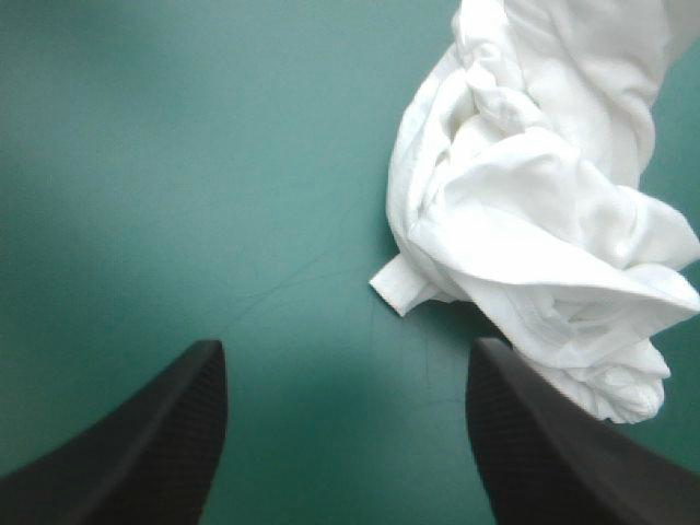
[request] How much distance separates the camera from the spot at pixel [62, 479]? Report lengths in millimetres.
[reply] 68
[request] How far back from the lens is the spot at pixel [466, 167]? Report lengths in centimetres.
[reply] 22.8
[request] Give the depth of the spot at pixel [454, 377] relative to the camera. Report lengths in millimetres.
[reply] 307
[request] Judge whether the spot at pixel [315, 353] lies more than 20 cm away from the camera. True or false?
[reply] true
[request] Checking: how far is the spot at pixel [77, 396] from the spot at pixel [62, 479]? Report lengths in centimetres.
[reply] 26.5
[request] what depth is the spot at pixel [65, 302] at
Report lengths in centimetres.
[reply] 31.2
